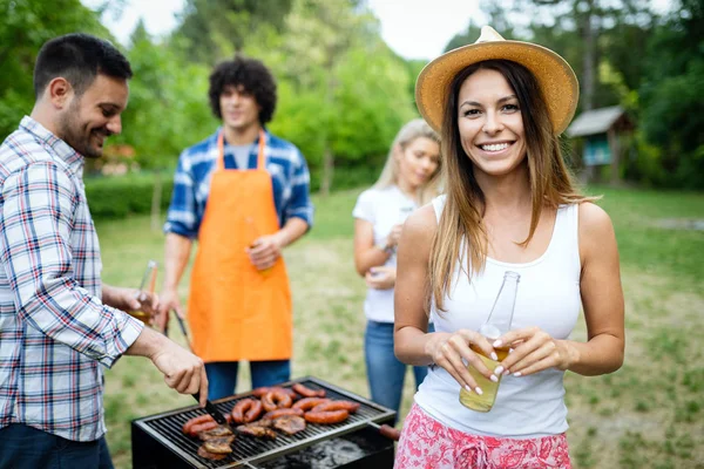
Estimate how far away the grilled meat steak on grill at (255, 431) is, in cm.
250.2
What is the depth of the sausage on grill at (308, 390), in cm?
300.0
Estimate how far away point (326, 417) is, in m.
2.658
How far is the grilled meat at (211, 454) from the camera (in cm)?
228.6
